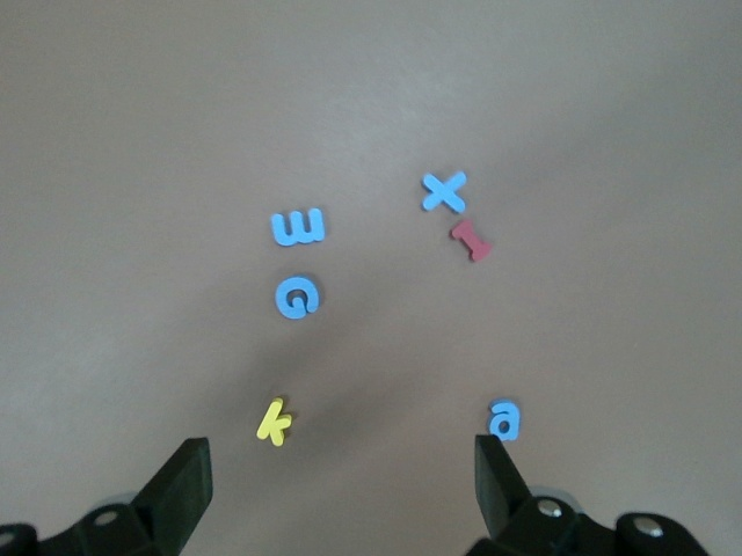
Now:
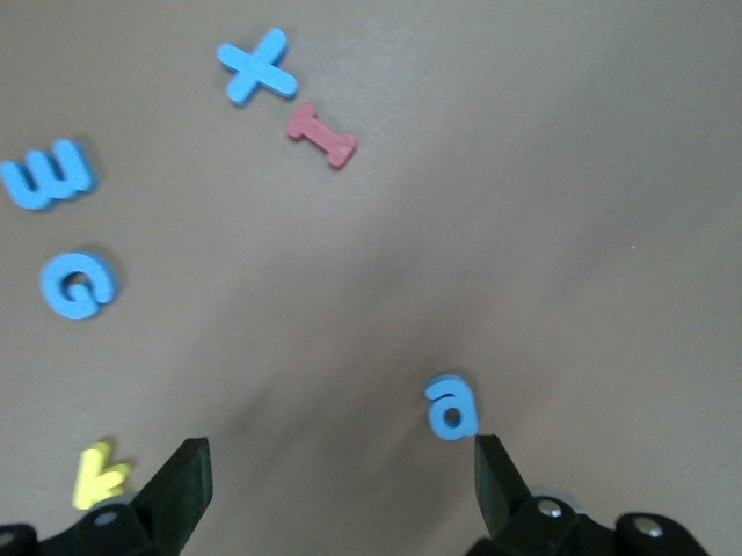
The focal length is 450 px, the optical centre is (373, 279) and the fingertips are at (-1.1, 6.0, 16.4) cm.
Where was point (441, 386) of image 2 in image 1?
[502, 406]
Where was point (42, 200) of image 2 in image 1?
[291, 241]
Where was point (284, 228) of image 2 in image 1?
[431, 289]
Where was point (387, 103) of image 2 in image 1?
[518, 228]
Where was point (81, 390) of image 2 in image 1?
[278, 362]
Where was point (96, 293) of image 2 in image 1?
[308, 305]
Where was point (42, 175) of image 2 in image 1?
[296, 226]
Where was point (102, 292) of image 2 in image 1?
[312, 305]
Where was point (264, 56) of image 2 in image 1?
[451, 186]
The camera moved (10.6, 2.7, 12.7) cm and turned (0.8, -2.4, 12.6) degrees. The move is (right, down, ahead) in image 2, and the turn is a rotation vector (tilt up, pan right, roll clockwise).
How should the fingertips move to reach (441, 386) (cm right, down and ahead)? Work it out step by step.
Match in image 1: (502, 406)
Lens distortion: small
Without the rotation = (502, 406) rotated by (-0.8, 2.4, -12.6) degrees = (549, 381)
Parallax in x = 549 − 441 = 108 px
Pixels from centre = 549 − 373 = 176 px
Depth = (focal length × move right − pixels from centre × move ahead) ÷ parallax = (450 × 10.6 − 176 × 12.7) ÷ 108 = (4770 − 2235.2) ÷ 108 = 2534.8 ÷ 108 = 23.5 cm
Right of the camera = (x − centre x) × depth ÷ focal length = (441 − 373) × 23.5 ÷ 450 = 3.6 cm
Down from the camera = (y − centre y) × depth ÷ focal length = (386 − 279) × 23.5 ÷ 450 = 5.6 cm
From the fingertips = (right, down, depth) − fingertips = (3.6, 5.6, 23.5) − (-1.1, 6.0, 16.4) = (4.7, -0.4, 7.1) cm
Would the fingertips close on that exact spot? no
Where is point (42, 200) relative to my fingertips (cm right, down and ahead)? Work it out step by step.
Match in image 1: (291, 241)
Lens distortion: small
Without the rotation = (291, 241) rotated by (-0.8, 2.4, -12.6) degrees = (305, 264)
Parallax in x = 305 − 42 = 263 px
Pixels from centre = 305 − 373 = -68 px
Depth = (focal length × move right − pixels from centre × move ahead) ÷ parallax = (450 × 10.6 − (-68) × 12.7) ÷ 263 = (4770 − (-863.6)) ÷ 263 = 5633.6 ÷ 263 = 21.4 cm
Right of the camera ≈ -16.0 cm
Down from the camera ≈ -3.8 cm
From the fingertips = (right, down, depth) − fingertips = (-16.0, -3.8, 21.4) − (-1.1, 6.0, 16.4) = (-14.9, -9.8, 5.0) cm
Would the fingertips close on that exact spot? no
